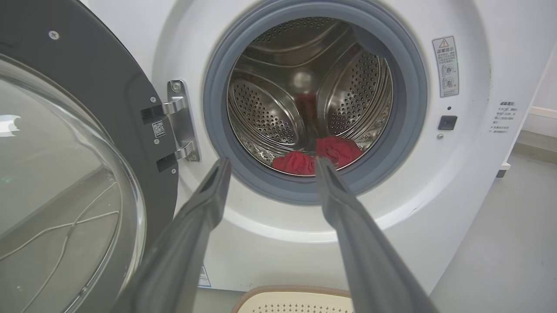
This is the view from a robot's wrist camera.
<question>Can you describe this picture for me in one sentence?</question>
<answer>A two-fingered gripper points toward a white front-loading washing machine with its door open and some red fabric in its metal drum, while the edge of a beige perforated basket shows below.</answer>
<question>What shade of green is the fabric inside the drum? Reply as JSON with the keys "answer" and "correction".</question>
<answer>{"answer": null, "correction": "The fabric inside the drum is red, not green."}</answer>
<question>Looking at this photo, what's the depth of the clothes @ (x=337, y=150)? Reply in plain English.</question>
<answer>The z-distance from the camera to the clothes @ (x=337, y=150) is 590mm.</answer>
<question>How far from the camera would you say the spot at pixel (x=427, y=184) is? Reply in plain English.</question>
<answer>Looking through the camera, the spot at pixel (x=427, y=184) is about 371mm away.</answer>
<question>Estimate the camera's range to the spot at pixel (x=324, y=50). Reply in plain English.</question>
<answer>From the look of it, the spot at pixel (x=324, y=50) is 635mm from the camera.</answer>
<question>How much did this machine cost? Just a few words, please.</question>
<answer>Can't tell from the photo.</answer>
